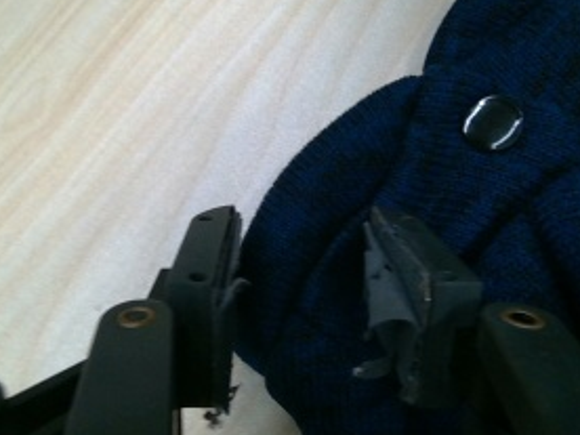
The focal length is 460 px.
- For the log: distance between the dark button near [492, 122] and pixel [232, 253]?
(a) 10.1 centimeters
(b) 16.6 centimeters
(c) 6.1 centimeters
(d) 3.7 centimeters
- (c)
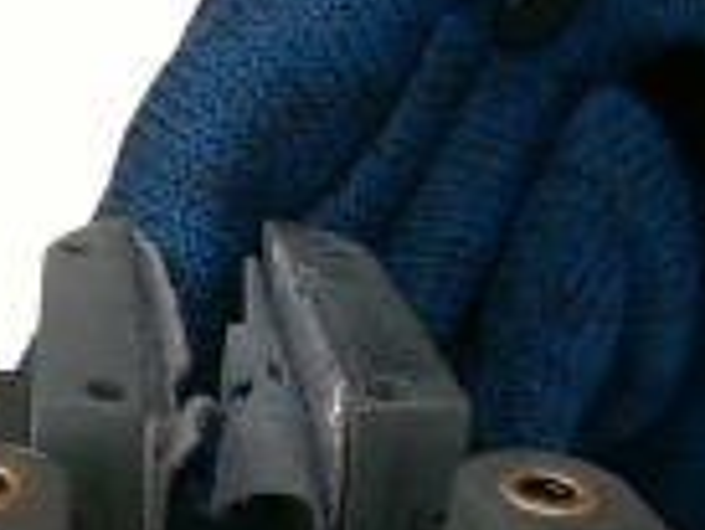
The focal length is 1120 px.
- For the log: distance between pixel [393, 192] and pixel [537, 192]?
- 1.4 centimeters.
